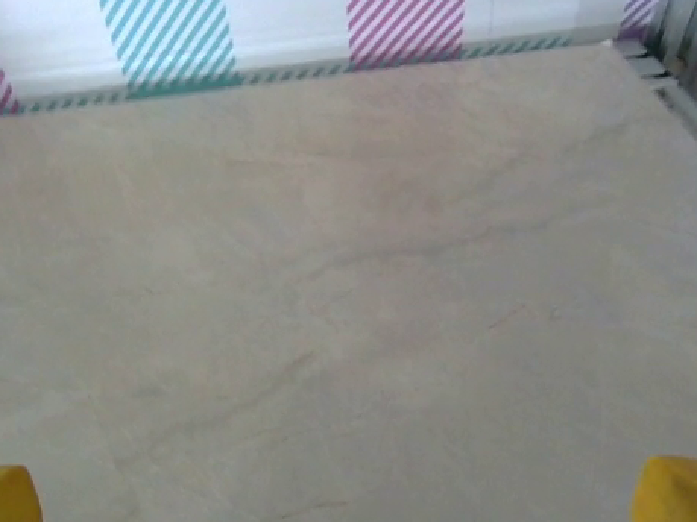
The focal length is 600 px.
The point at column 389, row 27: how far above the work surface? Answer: ~15 mm
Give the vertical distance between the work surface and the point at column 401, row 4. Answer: ~32 mm
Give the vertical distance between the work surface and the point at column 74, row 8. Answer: ~58 mm
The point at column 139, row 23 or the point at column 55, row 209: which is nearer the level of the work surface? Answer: the point at column 55, row 209
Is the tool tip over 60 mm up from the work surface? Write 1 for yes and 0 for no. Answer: 1
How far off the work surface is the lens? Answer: ~225 mm
